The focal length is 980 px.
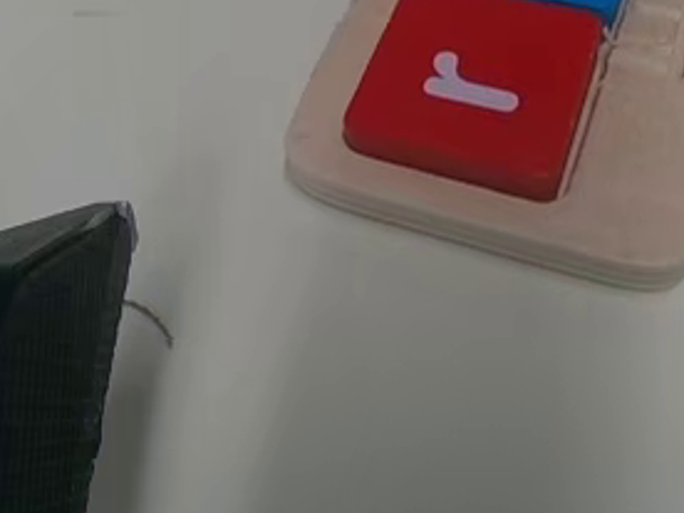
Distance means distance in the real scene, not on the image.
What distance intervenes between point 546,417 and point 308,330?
0.108ft

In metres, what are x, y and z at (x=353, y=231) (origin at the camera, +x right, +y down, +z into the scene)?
(0.002, -0.004, 0.139)

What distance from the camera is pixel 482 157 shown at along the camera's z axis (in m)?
0.131

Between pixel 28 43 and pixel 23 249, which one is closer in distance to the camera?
pixel 23 249

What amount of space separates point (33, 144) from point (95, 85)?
0.046 ft

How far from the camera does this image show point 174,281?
139 mm

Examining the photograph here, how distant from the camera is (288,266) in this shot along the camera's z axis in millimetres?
138

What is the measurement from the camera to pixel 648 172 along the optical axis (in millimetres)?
131

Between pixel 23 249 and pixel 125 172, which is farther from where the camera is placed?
pixel 125 172

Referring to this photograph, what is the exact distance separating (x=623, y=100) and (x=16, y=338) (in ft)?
0.304

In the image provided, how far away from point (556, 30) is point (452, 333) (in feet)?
0.154

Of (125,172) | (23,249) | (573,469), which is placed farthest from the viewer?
(125,172)

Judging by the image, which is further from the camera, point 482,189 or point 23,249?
point 482,189

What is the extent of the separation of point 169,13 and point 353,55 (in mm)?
38

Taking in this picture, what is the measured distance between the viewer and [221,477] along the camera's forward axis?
0.410ft

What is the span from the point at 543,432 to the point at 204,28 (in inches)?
3.39

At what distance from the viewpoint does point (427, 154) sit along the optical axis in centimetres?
13.3

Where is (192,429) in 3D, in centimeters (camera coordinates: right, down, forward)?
(-1.9, 2.2, 12.8)

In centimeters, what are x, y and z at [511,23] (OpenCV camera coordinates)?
(2.5, -3.4, 14.1)

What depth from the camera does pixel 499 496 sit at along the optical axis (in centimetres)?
12.0

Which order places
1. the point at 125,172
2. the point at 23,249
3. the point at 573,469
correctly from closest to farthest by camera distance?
the point at 23,249 < the point at 573,469 < the point at 125,172

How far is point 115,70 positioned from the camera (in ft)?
0.525

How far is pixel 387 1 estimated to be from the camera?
0.496 feet
